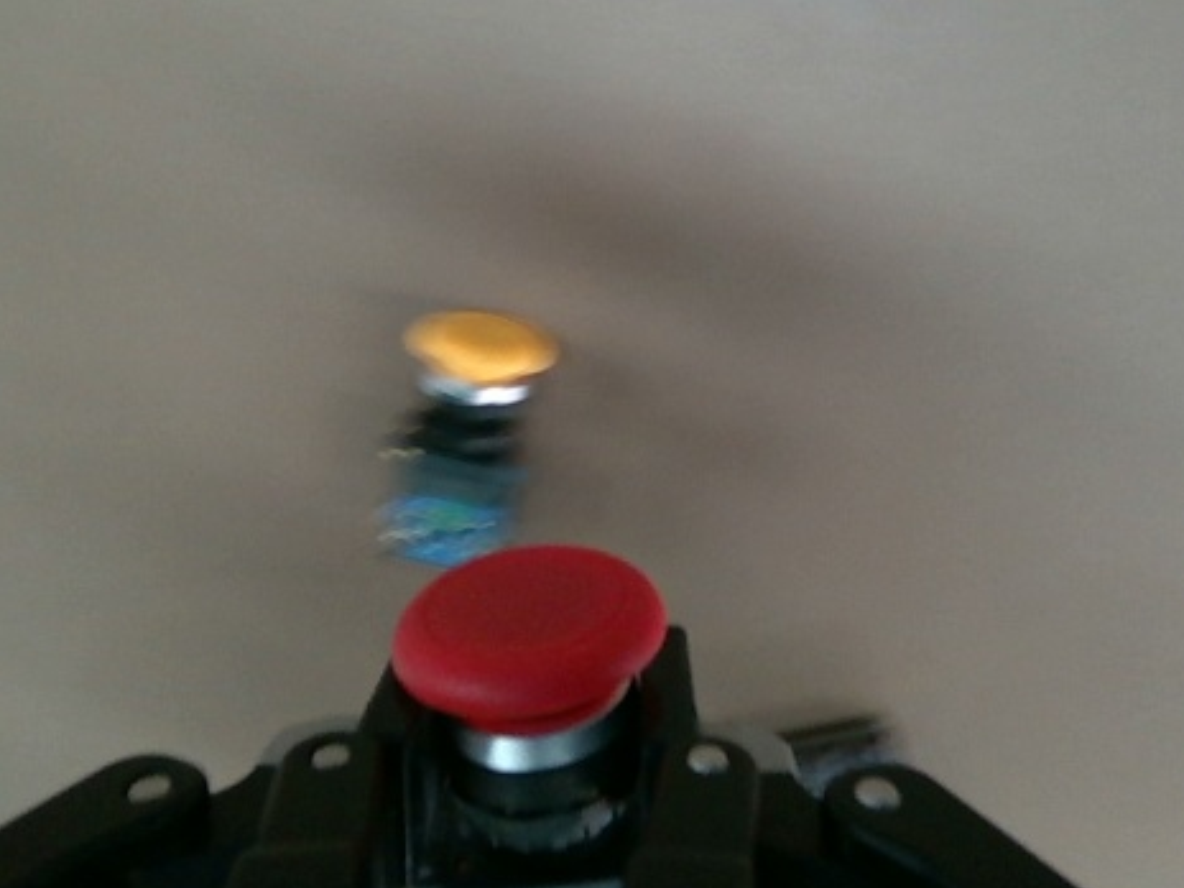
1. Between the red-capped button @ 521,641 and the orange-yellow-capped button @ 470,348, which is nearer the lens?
The red-capped button.
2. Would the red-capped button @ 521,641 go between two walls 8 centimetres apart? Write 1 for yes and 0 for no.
1
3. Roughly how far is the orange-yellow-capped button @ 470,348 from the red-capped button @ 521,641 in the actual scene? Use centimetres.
17 centimetres.
